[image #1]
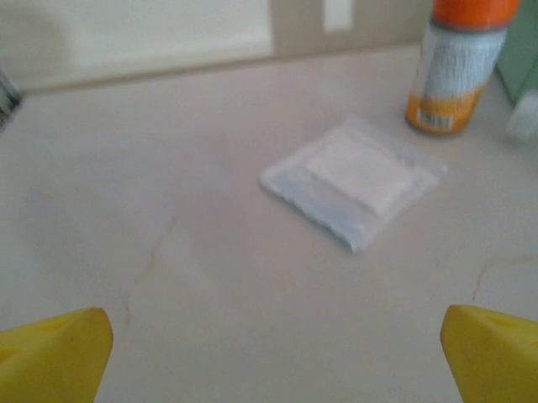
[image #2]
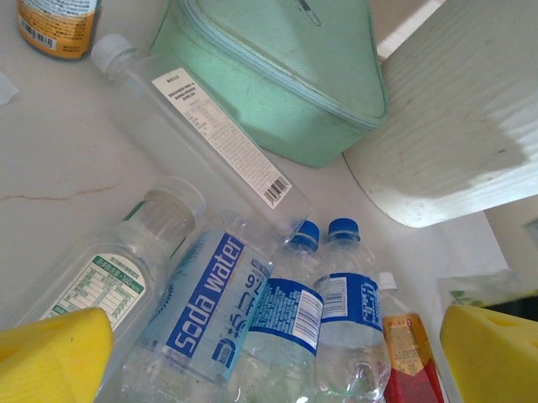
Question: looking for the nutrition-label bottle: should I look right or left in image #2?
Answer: Left

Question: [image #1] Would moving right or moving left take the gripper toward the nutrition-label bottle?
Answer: Right

